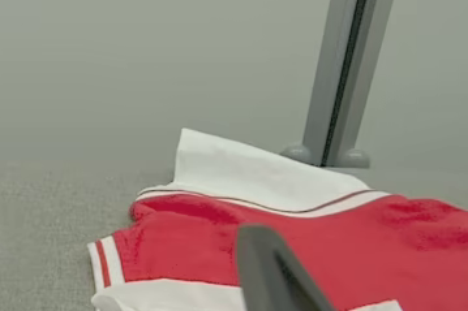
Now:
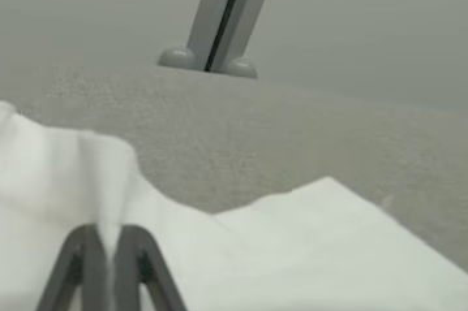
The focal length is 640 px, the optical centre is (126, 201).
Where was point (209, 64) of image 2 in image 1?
[324, 157]
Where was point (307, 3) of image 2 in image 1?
[406, 98]
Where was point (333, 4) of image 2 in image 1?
[431, 96]
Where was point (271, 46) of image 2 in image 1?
[379, 138]
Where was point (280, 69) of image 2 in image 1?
[391, 157]
